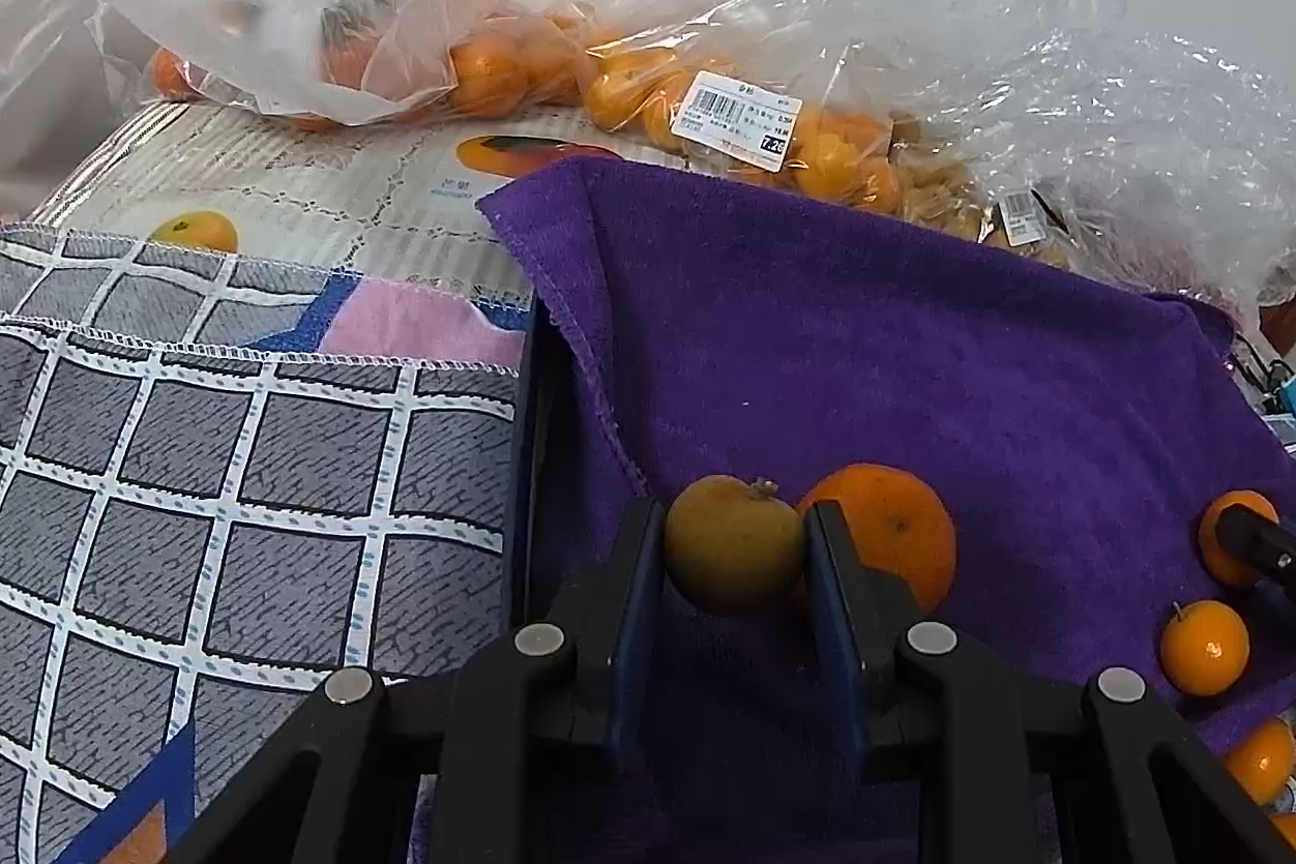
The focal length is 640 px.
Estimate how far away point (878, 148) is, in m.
0.304
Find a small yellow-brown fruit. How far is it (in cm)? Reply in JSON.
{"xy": [733, 552], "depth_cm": 10.6}
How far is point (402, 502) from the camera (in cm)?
13.1
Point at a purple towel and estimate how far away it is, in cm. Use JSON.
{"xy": [739, 327], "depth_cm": 21.0}
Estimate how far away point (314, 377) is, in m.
0.146
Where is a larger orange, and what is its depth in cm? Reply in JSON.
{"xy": [900, 524], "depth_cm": 13.4}
